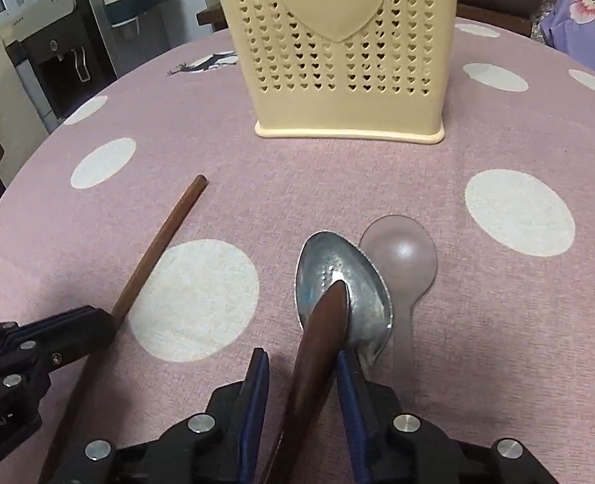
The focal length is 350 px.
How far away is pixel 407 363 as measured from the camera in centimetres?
12.4

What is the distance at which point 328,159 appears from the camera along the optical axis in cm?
21.2

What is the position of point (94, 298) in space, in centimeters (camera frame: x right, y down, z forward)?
(-11.4, 2.9, 16.8)

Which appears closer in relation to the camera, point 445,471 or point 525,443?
point 445,471

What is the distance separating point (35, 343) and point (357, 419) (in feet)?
0.386

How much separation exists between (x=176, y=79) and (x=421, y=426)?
0.420m

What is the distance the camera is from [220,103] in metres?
0.292

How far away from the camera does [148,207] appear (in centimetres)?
21.0

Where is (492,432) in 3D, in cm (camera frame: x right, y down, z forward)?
(7.3, 6.9, 9.9)

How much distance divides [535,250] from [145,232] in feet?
0.716

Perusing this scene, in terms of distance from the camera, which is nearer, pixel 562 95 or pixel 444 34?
pixel 444 34

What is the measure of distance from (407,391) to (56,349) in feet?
0.455

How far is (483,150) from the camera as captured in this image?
0.202 m

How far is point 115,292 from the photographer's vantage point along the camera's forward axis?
0.169 metres

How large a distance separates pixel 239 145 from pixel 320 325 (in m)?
0.159

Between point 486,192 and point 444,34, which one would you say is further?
point 486,192

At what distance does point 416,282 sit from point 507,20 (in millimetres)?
713

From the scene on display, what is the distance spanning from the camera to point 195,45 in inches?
17.98

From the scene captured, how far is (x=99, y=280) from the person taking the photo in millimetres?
176

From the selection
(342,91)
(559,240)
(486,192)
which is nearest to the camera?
(559,240)

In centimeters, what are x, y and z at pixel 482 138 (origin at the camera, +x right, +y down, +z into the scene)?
(12.8, -7.5, 21.1)

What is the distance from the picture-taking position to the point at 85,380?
136 millimetres

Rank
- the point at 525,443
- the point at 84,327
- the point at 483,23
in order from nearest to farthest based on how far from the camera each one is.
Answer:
the point at 525,443 → the point at 84,327 → the point at 483,23
